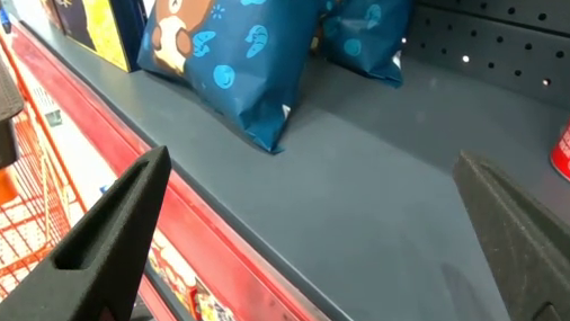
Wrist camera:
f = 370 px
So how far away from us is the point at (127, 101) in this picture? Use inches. 13in
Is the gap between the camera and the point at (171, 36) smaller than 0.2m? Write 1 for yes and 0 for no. 0
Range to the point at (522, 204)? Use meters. 0.09m
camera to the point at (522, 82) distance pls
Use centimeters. 36cm
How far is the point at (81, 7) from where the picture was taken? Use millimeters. 401mm
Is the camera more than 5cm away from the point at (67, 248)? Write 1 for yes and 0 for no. 1
